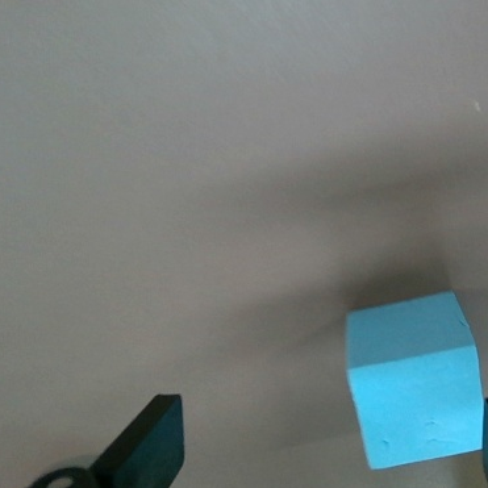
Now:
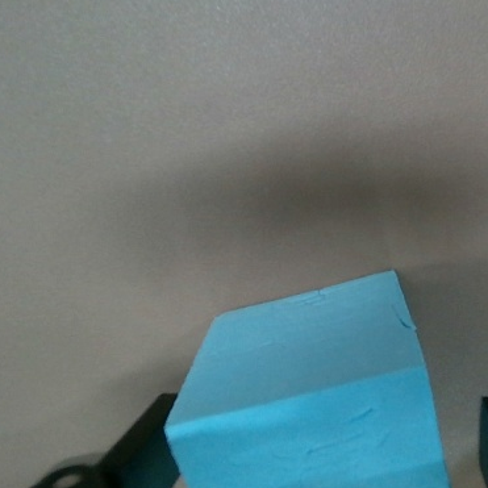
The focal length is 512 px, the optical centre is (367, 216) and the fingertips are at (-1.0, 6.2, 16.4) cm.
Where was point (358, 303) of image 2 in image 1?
[434, 310]
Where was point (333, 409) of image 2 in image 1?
[428, 365]
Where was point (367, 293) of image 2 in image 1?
[438, 305]
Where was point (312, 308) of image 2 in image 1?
[407, 312]
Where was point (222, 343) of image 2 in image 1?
[360, 329]
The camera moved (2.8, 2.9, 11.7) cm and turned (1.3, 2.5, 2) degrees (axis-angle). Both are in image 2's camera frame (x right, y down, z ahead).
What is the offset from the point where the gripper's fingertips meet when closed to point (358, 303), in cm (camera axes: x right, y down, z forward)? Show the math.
Match in image 1: (434, 310)
Lens distortion: small
Without the rotation = (434, 310) rotated by (-1.3, -2.5, -2) degrees = (415, 320)
Parallax in x = 415 - 358 = 57 px
Pixels from centre = 415 - 367 = 48 px
Depth = (focal length × move right - pixels from centre × move ahead) / parallax = (512 × 2.8 - 48 × 11.7) / 57 = (1433.6 - 561.6) / 57 = 872 / 57 = 15.3 cm
Right of the camera = (x - centre x) × depth / focal length = (358 - 367) × 15.3 / 512 = -0.3 cm
Down from the camera = (y - centre y) × depth / focal length = (303 - 216) × 15.3 / 512 = 2.6 cm
Offset = (right, down, depth) - fingertips = (-0.3, 2.6, 15.3) - (-1.0, 6.2, 16.4) = (0.7, -3.6, -1.1) cm
Would the fingertips close on that exact spot? no
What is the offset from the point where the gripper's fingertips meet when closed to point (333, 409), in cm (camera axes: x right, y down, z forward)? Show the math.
Match in image 1: (428, 365)
Lens distortion: small
Without the rotation = (428, 365) rotated by (-1.3, -2.5, -2) degrees = (411, 375)
Parallax in x = 411 - 333 = 78 px
Pixels from centre = 411 - 367 = 44 px
Depth = (focal length × move right - pixels from centre × move ahead) / parallax = (512 × 2.8 - 44 × 11.7) / 78 = (1433.6 - 514.8) / 78 = 918.8 / 78 = 11.8 cm
Right of the camera = (x - centre x) × depth / focal length = (333 - 367) × 11.8 / 512 = -0.8 cm
Down from the camera = (y - centre y) × depth / focal length = (409 - 216) × 11.8 / 512 = 4.4 cm
Offset = (right, down, depth) - fingertips = (-0.8, 4.4, 11.8) - (-1.0, 6.2, 16.4) = (0.2, -1.8, -4.6) cm
Would the fingertips close on that exact spot? no
